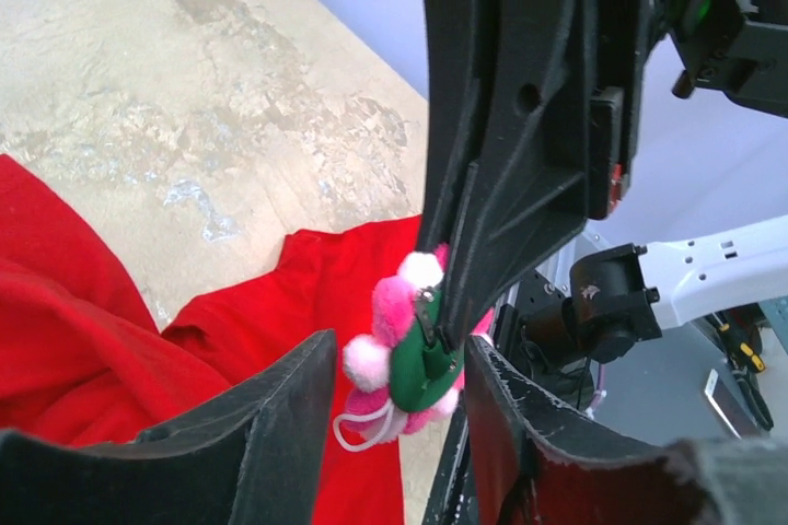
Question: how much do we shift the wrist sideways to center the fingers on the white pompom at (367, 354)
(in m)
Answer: Estimate: 0.009 m to the left.

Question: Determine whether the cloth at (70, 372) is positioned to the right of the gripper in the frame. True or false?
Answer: false

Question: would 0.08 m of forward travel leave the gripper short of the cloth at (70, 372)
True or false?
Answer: false

